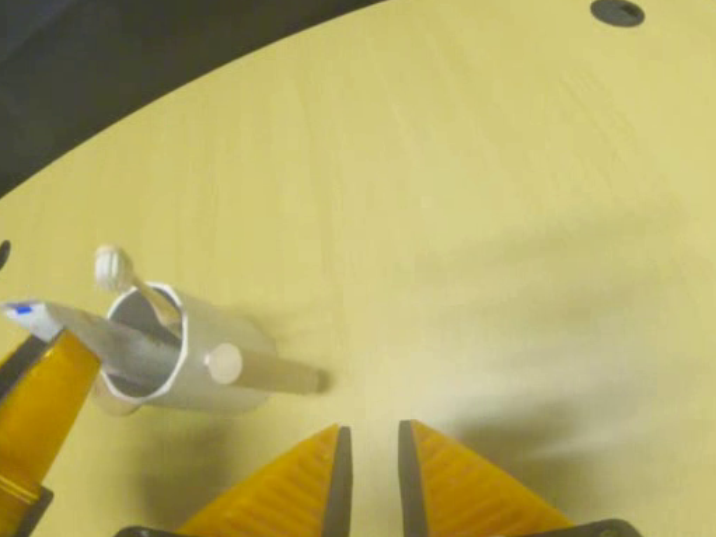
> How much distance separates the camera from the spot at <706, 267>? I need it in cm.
22.2 cm
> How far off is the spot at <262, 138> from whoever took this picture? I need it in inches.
15.5 in
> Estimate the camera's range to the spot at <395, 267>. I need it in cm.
29.9 cm
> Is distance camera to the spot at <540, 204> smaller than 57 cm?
yes
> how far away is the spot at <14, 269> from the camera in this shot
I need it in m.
0.507 m
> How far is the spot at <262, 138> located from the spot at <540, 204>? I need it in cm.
25.6 cm
